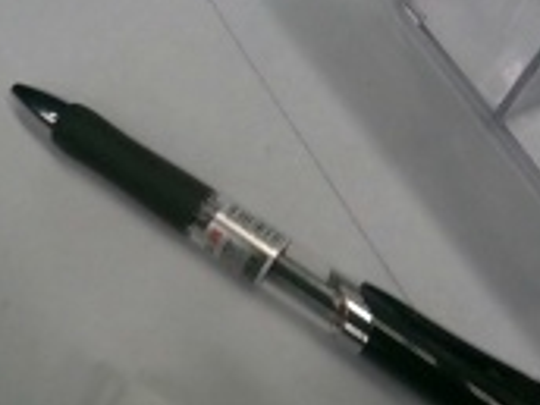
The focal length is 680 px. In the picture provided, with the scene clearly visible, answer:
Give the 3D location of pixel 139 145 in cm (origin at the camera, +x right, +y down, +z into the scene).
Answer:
(-2.9, -1.2, 14.9)

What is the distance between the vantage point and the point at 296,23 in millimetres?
173

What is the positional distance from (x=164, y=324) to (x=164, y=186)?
1.15 inches

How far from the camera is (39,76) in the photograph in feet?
0.536

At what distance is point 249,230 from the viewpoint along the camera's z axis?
0.142 m

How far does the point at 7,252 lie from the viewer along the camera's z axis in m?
0.146

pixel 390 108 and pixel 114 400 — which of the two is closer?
pixel 114 400

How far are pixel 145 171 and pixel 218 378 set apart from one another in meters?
0.046

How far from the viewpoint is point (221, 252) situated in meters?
0.143

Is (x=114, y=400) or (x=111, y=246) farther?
(x=111, y=246)

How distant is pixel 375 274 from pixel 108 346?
0.059 m

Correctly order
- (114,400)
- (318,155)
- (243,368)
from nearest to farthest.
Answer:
1. (114,400)
2. (243,368)
3. (318,155)

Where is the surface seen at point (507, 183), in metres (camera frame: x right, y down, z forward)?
(0.051, -0.004, 0.159)

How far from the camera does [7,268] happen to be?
0.473 feet

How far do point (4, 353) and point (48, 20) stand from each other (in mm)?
85

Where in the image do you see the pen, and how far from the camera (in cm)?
[255, 246], 14.2 cm

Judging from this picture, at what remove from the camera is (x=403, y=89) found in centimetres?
16.7

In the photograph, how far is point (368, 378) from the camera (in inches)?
5.50
